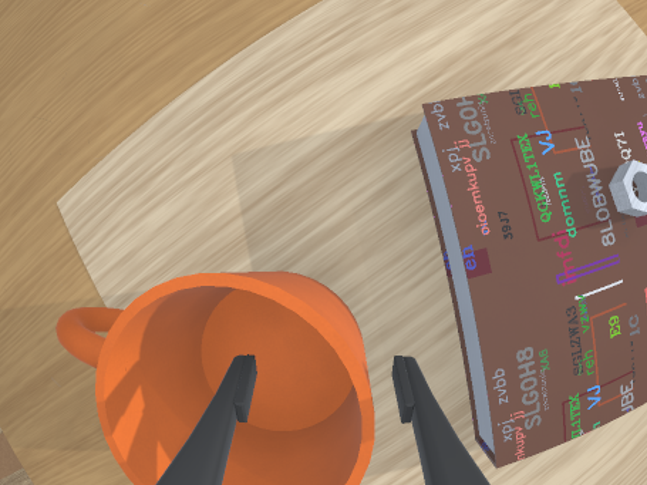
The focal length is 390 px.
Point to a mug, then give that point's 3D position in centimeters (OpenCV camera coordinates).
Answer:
[290, 398], at (-1.4, 6.6, 15.6)

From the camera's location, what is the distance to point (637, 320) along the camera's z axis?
0.122 meters

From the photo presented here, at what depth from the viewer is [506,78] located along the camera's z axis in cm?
16.3

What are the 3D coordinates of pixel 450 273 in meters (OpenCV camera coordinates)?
(0.053, 0.013, 0.158)

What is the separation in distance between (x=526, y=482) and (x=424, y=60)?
20.9 centimetres

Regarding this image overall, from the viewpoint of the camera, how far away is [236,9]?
0.175 meters

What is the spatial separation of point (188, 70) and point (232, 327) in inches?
4.93

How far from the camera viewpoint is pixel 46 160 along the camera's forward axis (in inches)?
7.02

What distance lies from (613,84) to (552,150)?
0.051m

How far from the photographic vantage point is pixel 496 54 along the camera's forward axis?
0.164m

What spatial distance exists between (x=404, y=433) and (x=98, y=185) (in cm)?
18.5

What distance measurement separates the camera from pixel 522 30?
163 mm

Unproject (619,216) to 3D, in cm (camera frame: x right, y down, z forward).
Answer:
(11.8, -0.9, 12.6)

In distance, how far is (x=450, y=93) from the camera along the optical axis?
0.164m

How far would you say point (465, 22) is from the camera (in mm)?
166

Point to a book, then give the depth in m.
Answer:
(586,265), 0.126 m

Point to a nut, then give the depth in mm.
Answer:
(643, 187), 122 mm
